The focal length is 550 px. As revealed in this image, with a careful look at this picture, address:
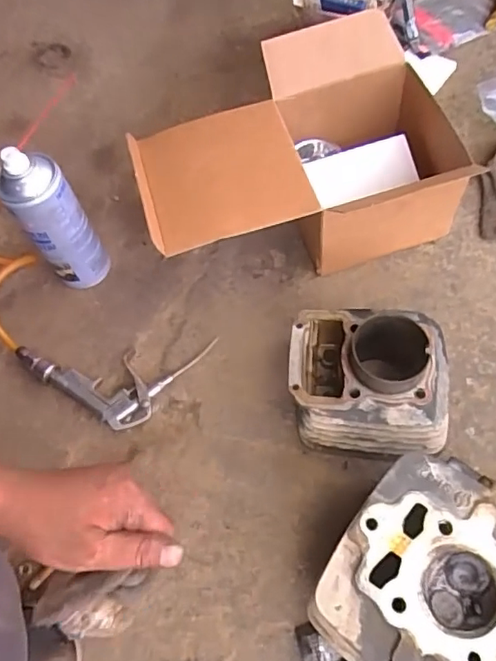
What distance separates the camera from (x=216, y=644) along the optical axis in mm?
467

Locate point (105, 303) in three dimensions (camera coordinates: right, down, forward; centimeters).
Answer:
(-16.7, -3.2, 64.3)

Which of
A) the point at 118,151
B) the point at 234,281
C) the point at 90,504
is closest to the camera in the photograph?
the point at 90,504

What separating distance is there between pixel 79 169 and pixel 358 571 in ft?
1.97

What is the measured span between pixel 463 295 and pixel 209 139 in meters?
0.32

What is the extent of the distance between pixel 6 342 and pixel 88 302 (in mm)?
99

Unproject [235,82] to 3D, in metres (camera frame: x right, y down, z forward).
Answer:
(-0.018, -0.358, 0.783)

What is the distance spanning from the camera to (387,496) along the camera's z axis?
41.8 centimetres

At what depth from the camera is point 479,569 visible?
1.296 feet

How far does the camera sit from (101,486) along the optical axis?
0.40m

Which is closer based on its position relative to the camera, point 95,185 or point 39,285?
point 39,285

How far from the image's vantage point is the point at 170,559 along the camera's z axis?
0.39 m

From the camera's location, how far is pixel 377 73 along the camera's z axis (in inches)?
24.08

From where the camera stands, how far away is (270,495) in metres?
0.51

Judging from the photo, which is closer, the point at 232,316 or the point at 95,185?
the point at 232,316

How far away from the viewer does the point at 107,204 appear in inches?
28.07

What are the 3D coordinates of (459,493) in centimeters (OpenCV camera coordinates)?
(16.1, 12.5, 41.4)

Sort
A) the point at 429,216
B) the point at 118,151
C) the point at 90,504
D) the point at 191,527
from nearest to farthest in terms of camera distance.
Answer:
1. the point at 90,504
2. the point at 191,527
3. the point at 429,216
4. the point at 118,151

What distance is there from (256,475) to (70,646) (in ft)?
0.68

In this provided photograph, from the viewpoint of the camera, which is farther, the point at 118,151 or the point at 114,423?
the point at 118,151

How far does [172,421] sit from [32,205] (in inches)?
9.95

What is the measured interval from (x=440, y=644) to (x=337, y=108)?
530 millimetres

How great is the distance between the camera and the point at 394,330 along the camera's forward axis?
500 mm
